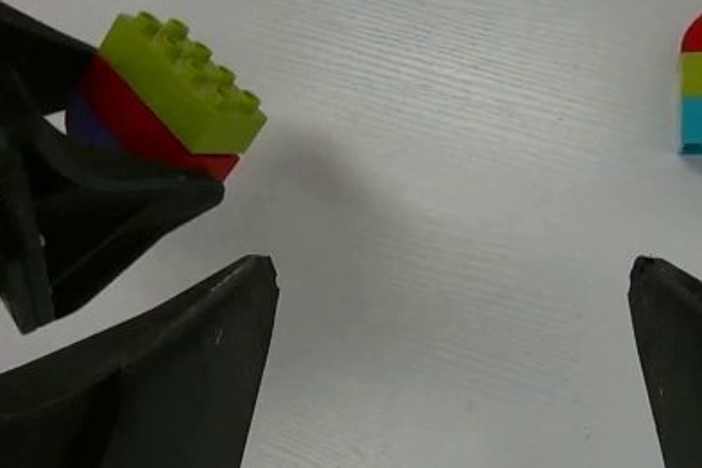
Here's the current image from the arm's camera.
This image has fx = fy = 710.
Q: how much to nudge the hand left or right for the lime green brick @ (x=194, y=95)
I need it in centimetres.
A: That's 9.4 cm left.
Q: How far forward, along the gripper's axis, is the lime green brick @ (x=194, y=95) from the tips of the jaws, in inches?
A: 4.2 in along the approach axis.
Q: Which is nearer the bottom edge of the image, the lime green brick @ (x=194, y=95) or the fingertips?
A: The fingertips are closer to the bottom edge than the lime green brick @ (x=194, y=95).
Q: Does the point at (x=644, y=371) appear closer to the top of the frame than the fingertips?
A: No.
